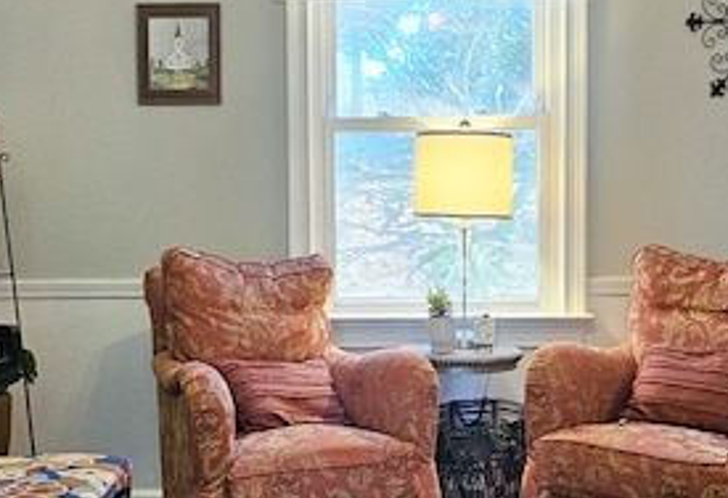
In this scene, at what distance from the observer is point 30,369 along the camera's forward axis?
8.60 feet

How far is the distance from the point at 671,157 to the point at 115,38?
2.03 meters

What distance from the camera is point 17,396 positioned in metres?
3.39

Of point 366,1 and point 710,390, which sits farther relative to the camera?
point 366,1

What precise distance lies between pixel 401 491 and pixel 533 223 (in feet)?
4.22

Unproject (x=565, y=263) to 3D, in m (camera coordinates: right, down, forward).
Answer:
(0.71, 0.05, 3.38)

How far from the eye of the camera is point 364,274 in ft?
11.3

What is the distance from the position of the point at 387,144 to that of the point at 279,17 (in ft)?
1.95

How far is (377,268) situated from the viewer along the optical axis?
11.3 ft

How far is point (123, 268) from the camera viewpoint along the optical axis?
3405 millimetres

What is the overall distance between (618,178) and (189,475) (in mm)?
1891

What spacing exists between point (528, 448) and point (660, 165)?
1248mm

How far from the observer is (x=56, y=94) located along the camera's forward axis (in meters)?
3.39

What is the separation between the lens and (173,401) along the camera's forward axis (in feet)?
8.04

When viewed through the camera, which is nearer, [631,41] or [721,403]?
[721,403]

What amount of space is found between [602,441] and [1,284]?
7.13 feet

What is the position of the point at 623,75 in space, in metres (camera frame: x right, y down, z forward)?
(0.91, -0.61, 3.38)

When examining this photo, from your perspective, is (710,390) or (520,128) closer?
(710,390)

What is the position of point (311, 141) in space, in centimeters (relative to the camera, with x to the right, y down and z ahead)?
(-19, -38, 338)

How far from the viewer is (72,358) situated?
340 centimetres

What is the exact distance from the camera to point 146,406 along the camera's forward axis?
3.41 metres
